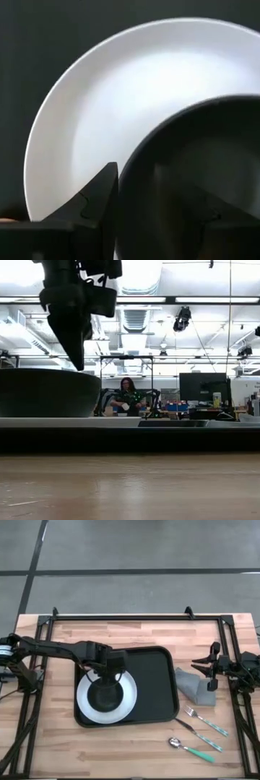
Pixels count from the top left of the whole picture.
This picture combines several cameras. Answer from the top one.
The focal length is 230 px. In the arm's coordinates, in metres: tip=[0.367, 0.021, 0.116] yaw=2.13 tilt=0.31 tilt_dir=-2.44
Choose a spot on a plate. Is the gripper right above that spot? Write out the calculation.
Plate: pixel (97, 101)
Spot straight below the gripper: (133, 157)
Gap right in the image ≈ -0.032 m
Gap up in the image ≈ 0.043 m
Image right, in the arm's axes = (cos(yaw), sin(yaw)) = (cos(2.13), sin(2.13)) = (-0.531, 0.848)
Image up, in the arm's axes = (-sin(yaw), cos(yaw)) = (-0.848, -0.531)
Move = gap right × image right + gap up × image up = -0.032 × (-0.531, 0.848) + 0.043 × (-0.848, -0.531) = (-0.019, -0.050) m
Target = tip + move = (0.367, 0.021) + (-0.019, -0.050) = (0.348, -0.029) m
Distance to move = √((-0.019)² + (-0.050)²) = 0.053 m
Lined up (within 0.02 m)? 0.053 ≥ 0.02, so no
